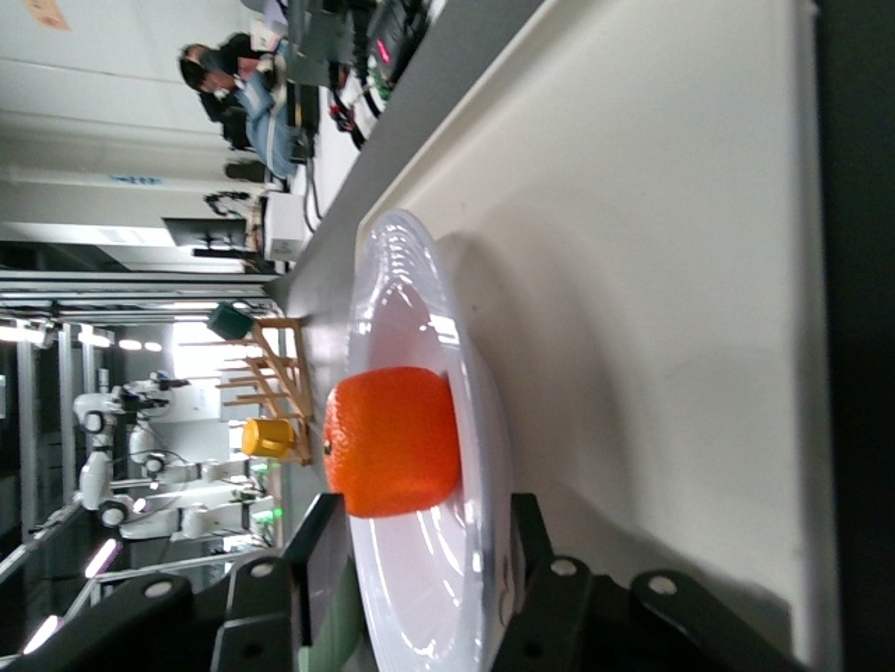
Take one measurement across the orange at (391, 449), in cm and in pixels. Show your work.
True size: about 6.4 cm
Endpoints: (383, 368), (399, 516)
Apparent size = sqrt((399 - 383)^2 + (516 - 368)^2) = 149 px
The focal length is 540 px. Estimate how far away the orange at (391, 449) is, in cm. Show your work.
Distance from the camera = focal length * true size / apparent size = 540 * 6.4 / 149 = 23.2 cm
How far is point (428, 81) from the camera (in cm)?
30.9
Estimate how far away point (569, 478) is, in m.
0.168
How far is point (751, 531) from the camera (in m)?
0.106
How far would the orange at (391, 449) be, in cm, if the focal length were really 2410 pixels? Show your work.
Distance from the camera = focal length * true size / apparent size = 2410 * 6.4 / 149 = 103.5 cm
